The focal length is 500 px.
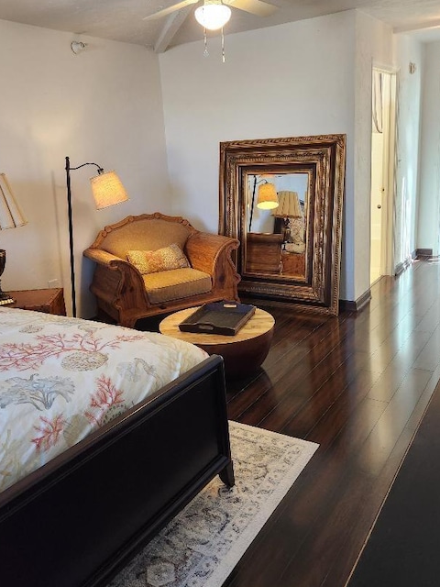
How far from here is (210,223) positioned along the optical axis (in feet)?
17.4

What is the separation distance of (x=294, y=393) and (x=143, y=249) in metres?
2.28

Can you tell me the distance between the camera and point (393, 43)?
16.8ft

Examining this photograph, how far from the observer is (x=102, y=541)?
165cm

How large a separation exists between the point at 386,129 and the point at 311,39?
162 centimetres

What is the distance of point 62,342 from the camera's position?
212 centimetres

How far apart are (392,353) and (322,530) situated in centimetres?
195

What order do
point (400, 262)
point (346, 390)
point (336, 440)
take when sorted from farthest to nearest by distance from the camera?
point (400, 262) → point (346, 390) → point (336, 440)

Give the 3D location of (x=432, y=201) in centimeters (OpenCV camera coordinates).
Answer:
(284, -123, 661)

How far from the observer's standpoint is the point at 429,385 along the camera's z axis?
3.17m

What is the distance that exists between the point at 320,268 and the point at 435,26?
104 inches

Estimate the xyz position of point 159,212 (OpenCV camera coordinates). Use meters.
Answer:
(-0.64, -0.86, 5.25)

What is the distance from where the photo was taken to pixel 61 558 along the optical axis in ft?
4.93

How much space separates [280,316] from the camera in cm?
469

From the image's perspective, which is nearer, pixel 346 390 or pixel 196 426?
pixel 196 426

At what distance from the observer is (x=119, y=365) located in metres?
1.90

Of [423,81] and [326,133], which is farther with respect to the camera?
[423,81]

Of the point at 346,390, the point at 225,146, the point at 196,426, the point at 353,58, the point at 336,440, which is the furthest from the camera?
the point at 225,146

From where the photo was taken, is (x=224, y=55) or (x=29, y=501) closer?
(x=29, y=501)

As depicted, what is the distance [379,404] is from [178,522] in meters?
1.45

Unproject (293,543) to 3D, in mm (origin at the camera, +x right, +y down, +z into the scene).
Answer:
(291, 981, 1984)

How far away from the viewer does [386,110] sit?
5.43 m

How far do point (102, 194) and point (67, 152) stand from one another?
556mm
